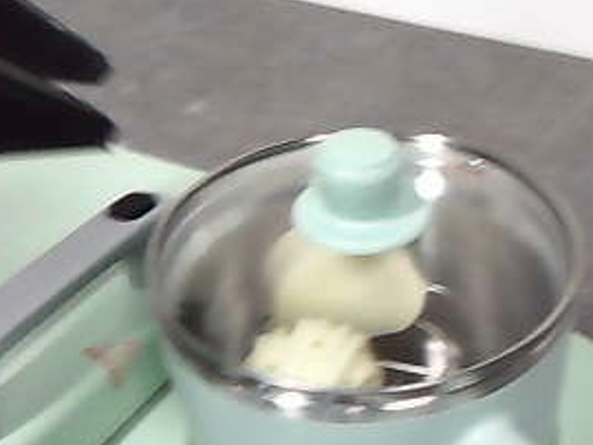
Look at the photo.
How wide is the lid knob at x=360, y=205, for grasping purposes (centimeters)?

3.9 centimeters

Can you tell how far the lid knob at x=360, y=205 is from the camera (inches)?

13.1 inches

